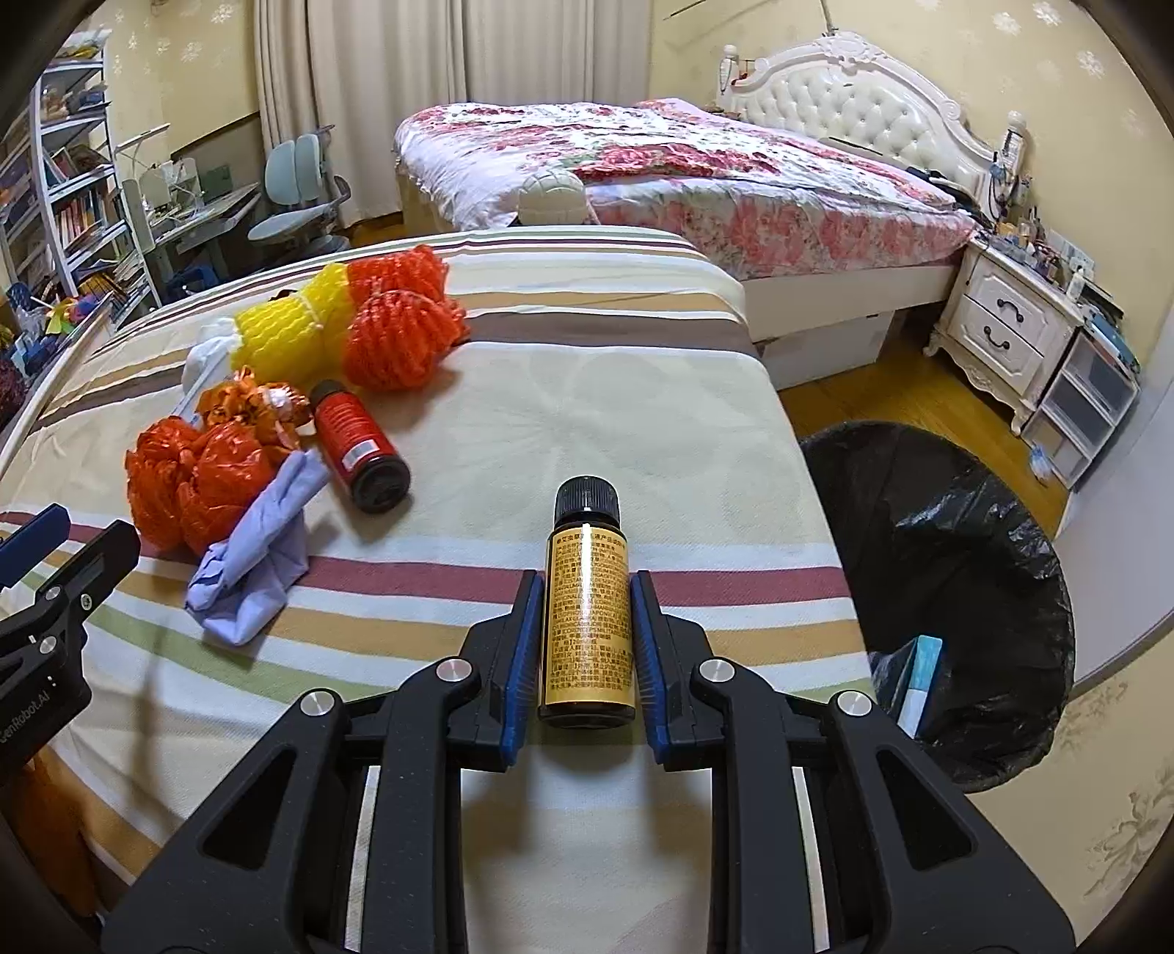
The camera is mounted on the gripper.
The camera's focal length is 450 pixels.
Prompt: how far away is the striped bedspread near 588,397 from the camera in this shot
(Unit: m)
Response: Roughly 0.190 meters.

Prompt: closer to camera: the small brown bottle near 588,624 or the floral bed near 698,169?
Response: The small brown bottle sits closer.

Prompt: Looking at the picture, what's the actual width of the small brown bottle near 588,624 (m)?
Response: 0.021 meters or so.

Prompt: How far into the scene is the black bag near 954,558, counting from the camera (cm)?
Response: Roughly 27.1 centimeters from the viewpoint.

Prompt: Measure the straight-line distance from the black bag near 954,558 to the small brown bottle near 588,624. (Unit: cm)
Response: ~34.3 centimeters

